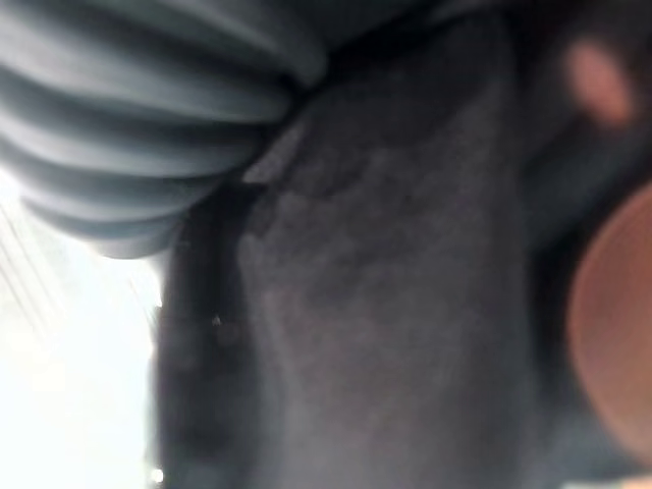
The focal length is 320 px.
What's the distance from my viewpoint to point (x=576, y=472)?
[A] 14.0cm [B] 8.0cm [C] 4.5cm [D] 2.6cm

[B] 8.0cm

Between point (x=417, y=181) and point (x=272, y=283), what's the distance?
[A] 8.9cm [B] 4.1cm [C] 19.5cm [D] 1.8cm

[B] 4.1cm

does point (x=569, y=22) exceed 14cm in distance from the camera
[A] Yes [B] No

[B] No

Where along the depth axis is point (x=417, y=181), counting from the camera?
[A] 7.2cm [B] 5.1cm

[A] 7.2cm

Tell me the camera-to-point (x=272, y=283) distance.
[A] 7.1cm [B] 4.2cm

[A] 7.1cm

